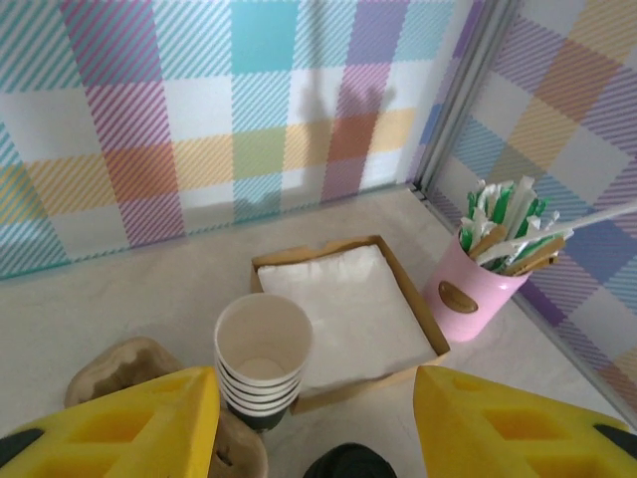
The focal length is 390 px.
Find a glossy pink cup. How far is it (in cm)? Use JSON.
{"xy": [463, 293], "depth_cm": 50.7}
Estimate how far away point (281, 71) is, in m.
0.54
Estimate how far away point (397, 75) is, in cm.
64.1
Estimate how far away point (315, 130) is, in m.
0.64
